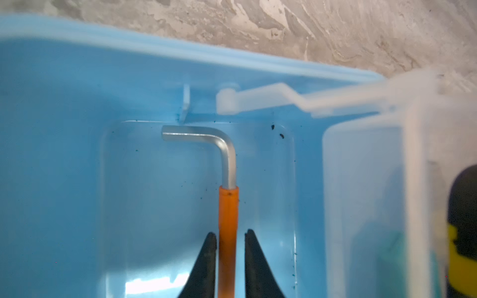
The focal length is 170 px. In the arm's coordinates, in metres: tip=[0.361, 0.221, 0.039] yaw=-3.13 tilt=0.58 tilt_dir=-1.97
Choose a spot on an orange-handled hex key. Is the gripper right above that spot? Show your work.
Orange-handled hex key: pixel (228, 206)
Going straight down, the gripper lands at: (224, 241)
Offset right in the picture: about -0.001 m
Offset up in the picture: about 0.021 m
Picture right, in the arm's axes = (cos(yaw), sin(yaw)) = (cos(-3.13), sin(-3.13)) = (-1.000, -0.012)
Picture up, in the arm's axes = (-sin(yaw), cos(yaw)) = (0.012, -1.000)
Move = offset right * picture right + offset up * picture up = -0.001 * (-1.000, -0.012) + 0.021 * (0.012, -1.000) = (0.001, -0.021) m
Target = tip + move = (0.361, 0.221) + (0.001, -0.021) = (0.362, 0.200) m
Length of the move = sqrt(0.001^2 + (-0.021)^2) = 0.021 m
Lined up (within 0.02 m)? 0.021 >= 0.02, so no
